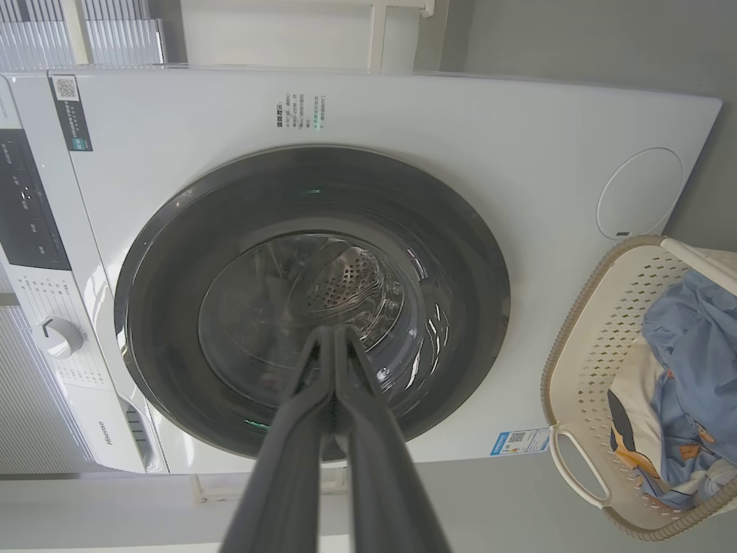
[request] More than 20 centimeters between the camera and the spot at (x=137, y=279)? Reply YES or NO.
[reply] YES.
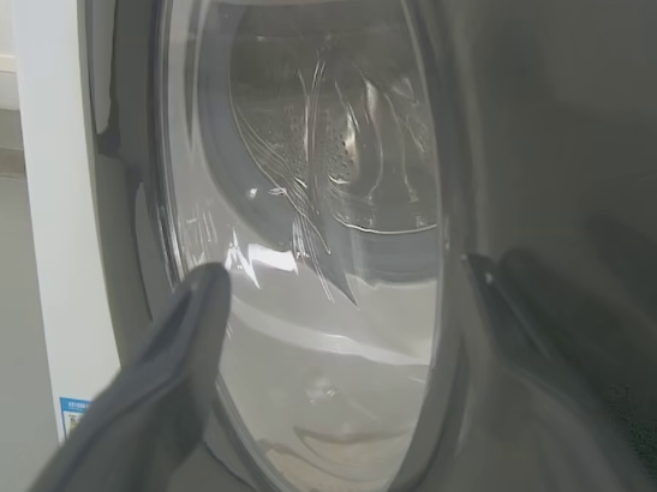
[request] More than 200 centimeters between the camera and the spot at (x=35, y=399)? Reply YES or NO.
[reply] NO.
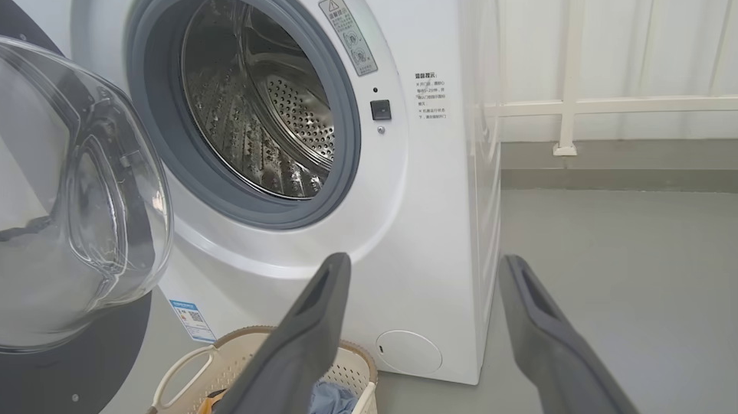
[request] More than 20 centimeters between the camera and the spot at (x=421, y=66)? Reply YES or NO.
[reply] YES.
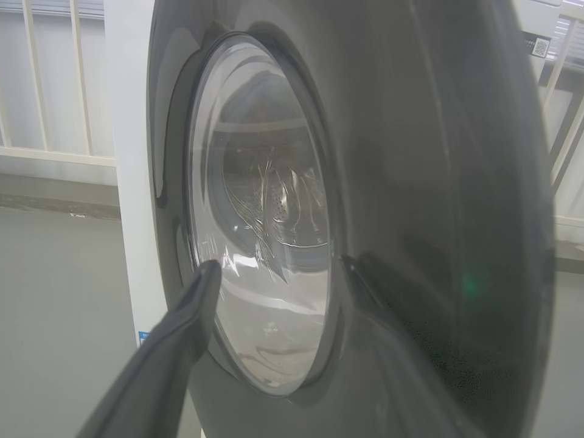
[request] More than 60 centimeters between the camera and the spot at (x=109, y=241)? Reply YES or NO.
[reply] YES.
